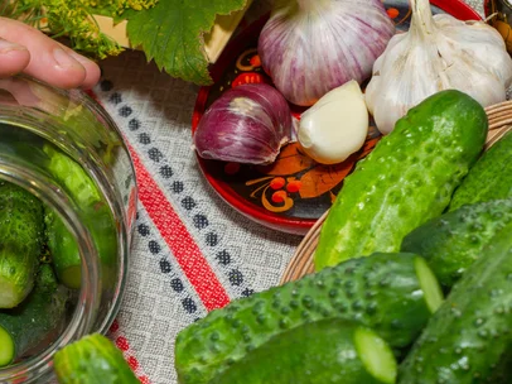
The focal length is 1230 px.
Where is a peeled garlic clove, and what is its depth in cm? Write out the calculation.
Location: (334, 125)
Edges: (313, 158), (358, 85)
Apparent size = √((358 − 313)² + (158 − 85)²) = 86 px
True size ≈ 3.0 cm
Depth = focal length × true size / apparent size = 1230 × 3.0 / 86 = 42.9 cm
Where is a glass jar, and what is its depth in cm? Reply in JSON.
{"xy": [22, 162], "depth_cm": 35.7}
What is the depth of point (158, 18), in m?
0.452
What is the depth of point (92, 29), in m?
0.458
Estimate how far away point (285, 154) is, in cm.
45.0
